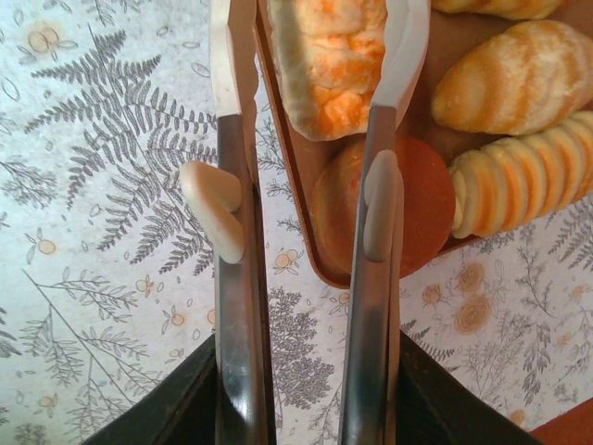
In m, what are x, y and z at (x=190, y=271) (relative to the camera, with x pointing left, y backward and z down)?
(0.069, -0.231, 0.029)

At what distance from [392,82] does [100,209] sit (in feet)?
0.580

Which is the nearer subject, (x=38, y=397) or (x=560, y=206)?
(x=38, y=397)

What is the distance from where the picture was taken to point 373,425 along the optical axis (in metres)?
0.071

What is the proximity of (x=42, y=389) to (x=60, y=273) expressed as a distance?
0.082 m

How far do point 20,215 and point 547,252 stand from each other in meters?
0.403

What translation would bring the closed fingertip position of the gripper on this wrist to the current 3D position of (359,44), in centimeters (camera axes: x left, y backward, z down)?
(-2.8, -7.5, -11.9)

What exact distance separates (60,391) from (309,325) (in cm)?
17.0

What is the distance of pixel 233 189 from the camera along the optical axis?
7.9cm

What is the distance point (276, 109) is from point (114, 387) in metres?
0.209

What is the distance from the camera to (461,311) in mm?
318

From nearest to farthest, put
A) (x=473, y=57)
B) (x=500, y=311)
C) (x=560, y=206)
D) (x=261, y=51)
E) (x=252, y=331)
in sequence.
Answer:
(x=252, y=331)
(x=261, y=51)
(x=473, y=57)
(x=560, y=206)
(x=500, y=311)

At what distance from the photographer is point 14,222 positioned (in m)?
0.192

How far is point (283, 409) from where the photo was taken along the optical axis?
291 mm

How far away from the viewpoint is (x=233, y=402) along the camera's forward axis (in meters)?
0.073

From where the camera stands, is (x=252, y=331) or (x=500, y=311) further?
(x=500, y=311)

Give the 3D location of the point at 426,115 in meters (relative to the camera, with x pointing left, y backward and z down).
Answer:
(-0.086, -0.240, -0.074)

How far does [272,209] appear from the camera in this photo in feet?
0.768

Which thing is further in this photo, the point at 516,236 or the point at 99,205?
the point at 516,236

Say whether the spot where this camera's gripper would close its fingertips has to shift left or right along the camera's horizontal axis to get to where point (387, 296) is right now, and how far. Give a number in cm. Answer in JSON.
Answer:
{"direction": "right", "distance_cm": 1.7}

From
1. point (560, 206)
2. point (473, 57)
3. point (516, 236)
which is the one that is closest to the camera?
point (473, 57)

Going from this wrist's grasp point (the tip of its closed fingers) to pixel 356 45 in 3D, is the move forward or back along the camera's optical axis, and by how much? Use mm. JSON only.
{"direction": "forward", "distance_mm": 75}

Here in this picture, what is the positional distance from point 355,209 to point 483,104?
104 mm

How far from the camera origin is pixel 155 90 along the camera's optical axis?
0.193 meters

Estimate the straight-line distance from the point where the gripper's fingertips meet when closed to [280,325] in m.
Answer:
0.174

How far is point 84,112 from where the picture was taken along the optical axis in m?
0.186

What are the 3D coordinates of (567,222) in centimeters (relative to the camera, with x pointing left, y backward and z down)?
(-24.4, -32.4, -0.4)
